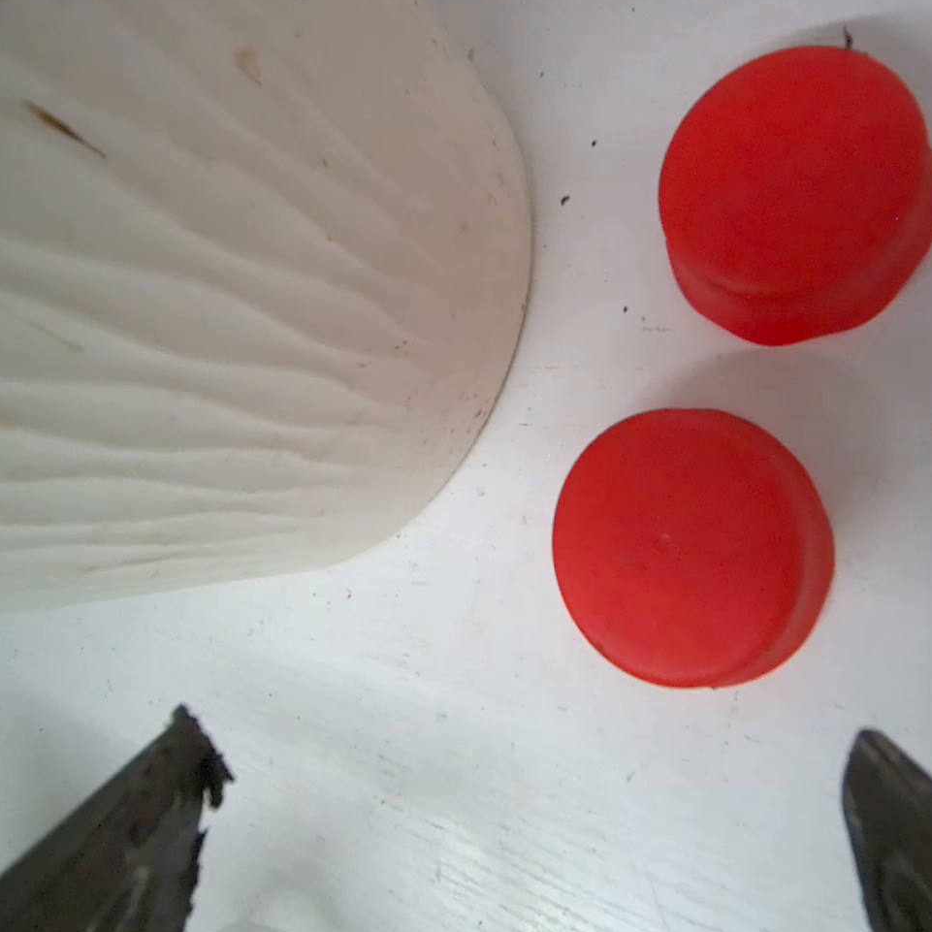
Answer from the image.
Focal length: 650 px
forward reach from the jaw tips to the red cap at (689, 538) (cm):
7
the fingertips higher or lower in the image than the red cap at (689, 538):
lower
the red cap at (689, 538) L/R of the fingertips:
right
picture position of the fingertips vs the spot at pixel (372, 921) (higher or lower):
higher
